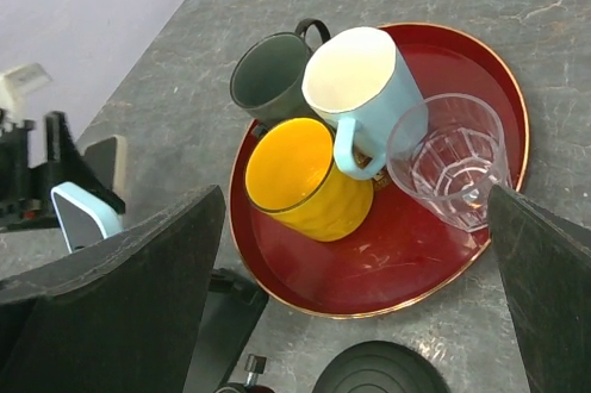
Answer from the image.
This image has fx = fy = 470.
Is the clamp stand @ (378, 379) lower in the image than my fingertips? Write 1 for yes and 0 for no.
1.

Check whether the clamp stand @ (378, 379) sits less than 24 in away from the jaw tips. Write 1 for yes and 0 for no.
1

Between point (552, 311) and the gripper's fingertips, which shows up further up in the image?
The gripper's fingertips are further up in the image.

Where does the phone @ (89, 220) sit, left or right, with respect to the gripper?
Aligning the TCP with the phone @ (89, 220) requires a shift to the left.

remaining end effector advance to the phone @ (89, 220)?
Along the gripper's pointing direction, the phone @ (89, 220) lies ahead of the fingertips by 67 mm.

